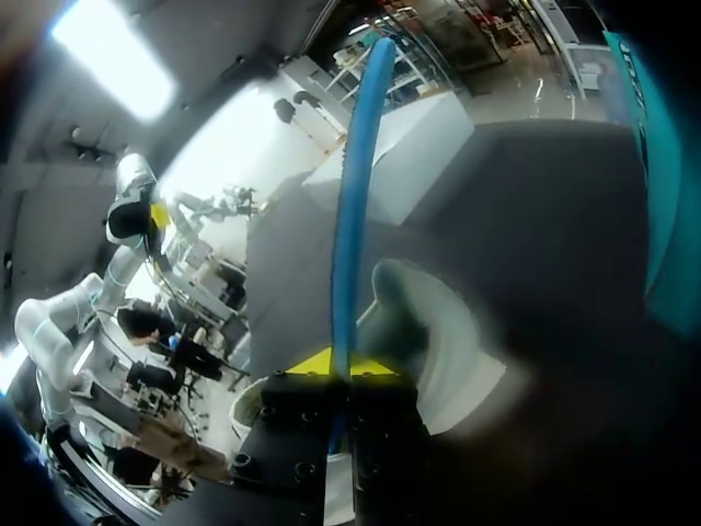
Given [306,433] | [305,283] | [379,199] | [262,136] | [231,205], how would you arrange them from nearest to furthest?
[306,433] → [379,199] → [305,283] → [231,205] → [262,136]

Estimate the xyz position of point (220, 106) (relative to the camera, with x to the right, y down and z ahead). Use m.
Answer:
(-2.353, -3.051, 3.210)

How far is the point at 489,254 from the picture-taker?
8.06 inches

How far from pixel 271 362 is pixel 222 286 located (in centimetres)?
436.6

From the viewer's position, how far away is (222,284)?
4120 mm

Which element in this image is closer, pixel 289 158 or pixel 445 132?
pixel 445 132

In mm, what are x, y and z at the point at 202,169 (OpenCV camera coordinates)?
(-2626, -1792, 3462)

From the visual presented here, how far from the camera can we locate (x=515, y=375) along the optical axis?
0.404 ft

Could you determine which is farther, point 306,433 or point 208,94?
point 208,94

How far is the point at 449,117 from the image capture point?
32.8 cm

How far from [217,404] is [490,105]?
4.855 m

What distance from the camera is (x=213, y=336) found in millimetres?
3328

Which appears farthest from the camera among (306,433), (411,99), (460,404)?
(411,99)

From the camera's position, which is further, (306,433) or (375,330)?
(375,330)

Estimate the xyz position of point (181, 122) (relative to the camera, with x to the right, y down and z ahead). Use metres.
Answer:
(-3.071, -2.721, 2.945)

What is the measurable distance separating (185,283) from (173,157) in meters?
3.183

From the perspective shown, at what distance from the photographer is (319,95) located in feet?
12.945

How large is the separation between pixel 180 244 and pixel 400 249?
5.629ft

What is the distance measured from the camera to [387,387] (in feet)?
0.243

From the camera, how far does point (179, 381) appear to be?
2510 millimetres

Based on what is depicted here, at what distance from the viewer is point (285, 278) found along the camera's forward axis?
1.832 ft

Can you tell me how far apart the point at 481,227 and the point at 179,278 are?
212.0 centimetres

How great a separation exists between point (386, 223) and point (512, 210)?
0.214 meters
